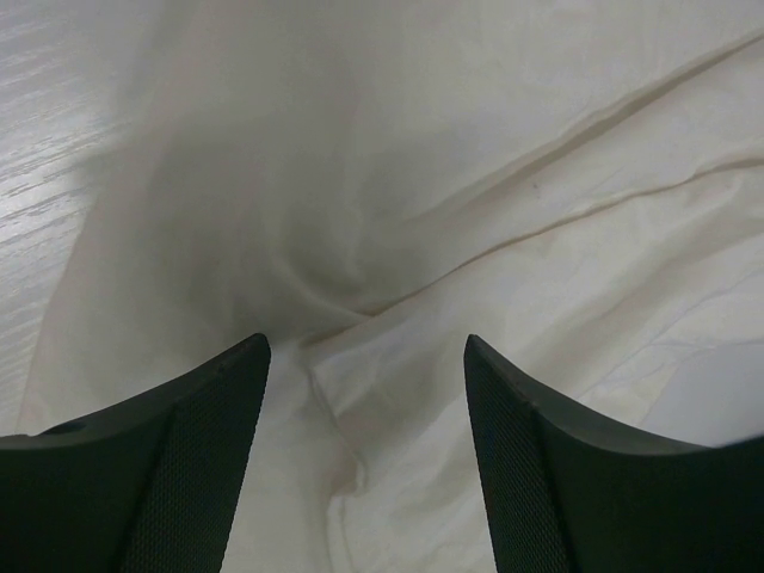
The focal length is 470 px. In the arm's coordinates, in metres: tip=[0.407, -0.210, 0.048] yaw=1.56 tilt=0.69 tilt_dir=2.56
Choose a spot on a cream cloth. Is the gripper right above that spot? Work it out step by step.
Cream cloth: at (501, 215)
Going straight down, the gripper lands at: (330, 308)
Error right in the picture ≈ 0.076 m
Error up in the picture ≈ 0.031 m
Picture right, in the arm's axes = (cos(yaw), sin(yaw)) = (cos(1.56), sin(1.56)) = (0.011, 1.000)
Picture up, in the arm's axes = (-sin(yaw), cos(yaw)) = (-1.000, 0.011)
Move = error right × picture right + error up × picture up = 0.076 × (0.011, 1.000) + 0.031 × (-1.000, 0.011) = (-0.030, 0.076) m
Target = tip + move = (0.407, -0.210) + (-0.030, 0.076) = (0.377, -0.134) m
Length of the move = √((-0.030)² + 0.076²) = 0.082 m
Lined up (within 0.02 m)? 0.082 ≥ 0.02, so no
